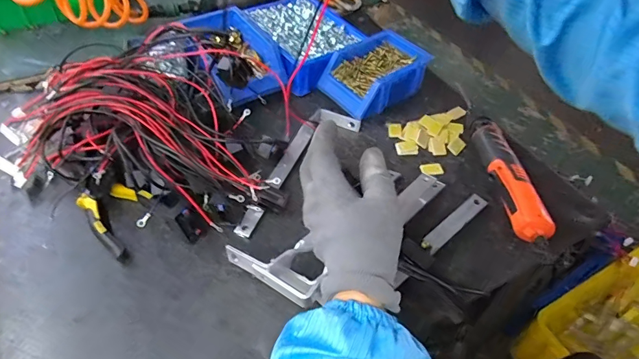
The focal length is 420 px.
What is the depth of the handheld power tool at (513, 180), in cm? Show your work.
Edge pixels: (479, 118), (546, 239)
True span across the line of sight ≈ 18.4 cm
Span in the image = √((546 − 479)² + (239 − 118)²) = 138 px
Distance = focal length × true span / span in the image = 420 × 18.4 / 138 = 56.0 cm
